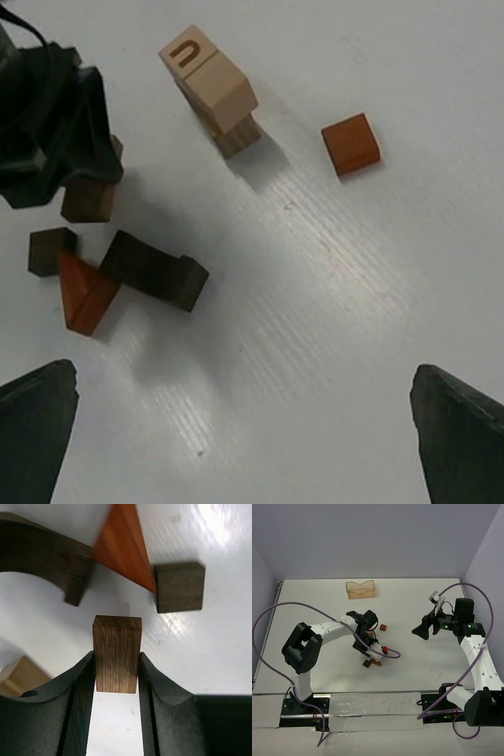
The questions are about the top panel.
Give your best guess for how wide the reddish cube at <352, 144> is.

3.0 cm

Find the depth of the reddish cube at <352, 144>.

37.4 cm

